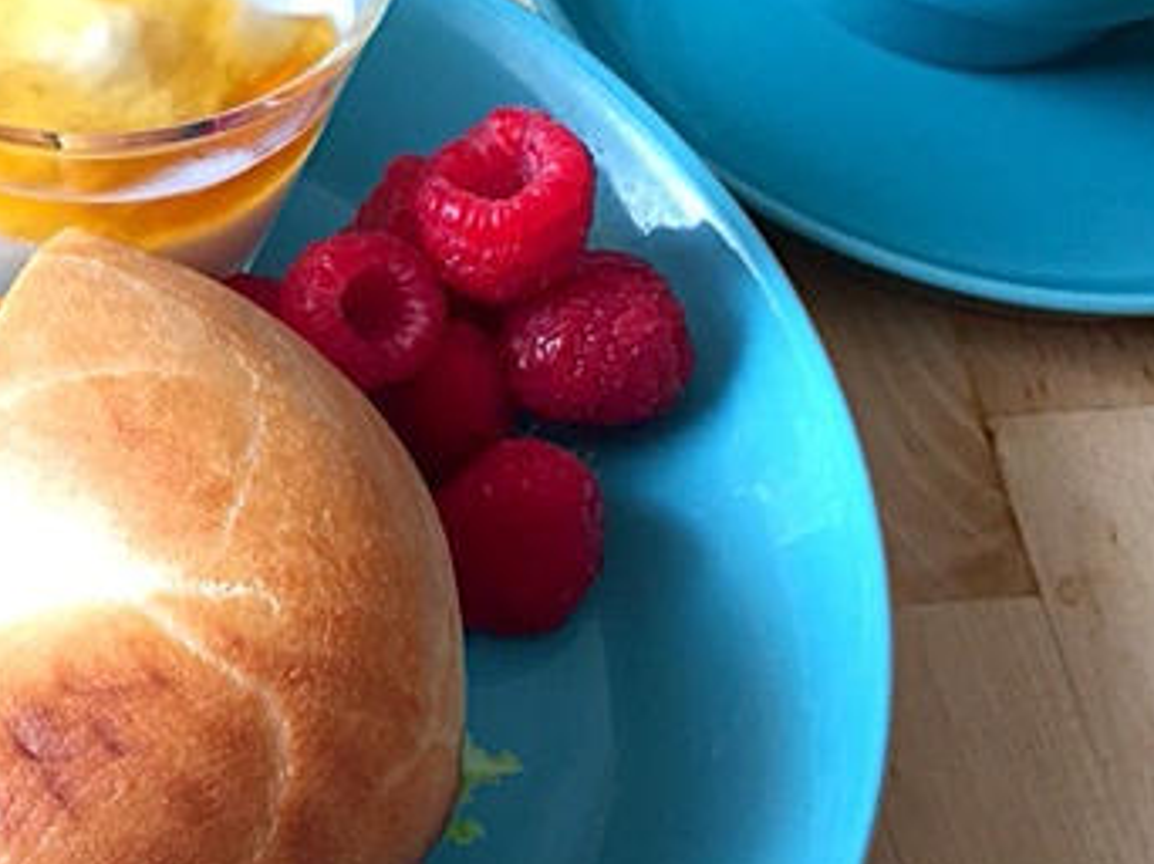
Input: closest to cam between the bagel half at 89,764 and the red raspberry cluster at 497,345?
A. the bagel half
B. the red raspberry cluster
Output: A
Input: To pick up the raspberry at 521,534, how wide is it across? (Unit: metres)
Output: 0.022 metres
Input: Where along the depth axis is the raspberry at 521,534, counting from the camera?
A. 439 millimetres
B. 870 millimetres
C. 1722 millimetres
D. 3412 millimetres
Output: A
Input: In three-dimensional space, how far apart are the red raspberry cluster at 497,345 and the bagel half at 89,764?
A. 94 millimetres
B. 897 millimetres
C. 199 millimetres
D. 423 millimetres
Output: A
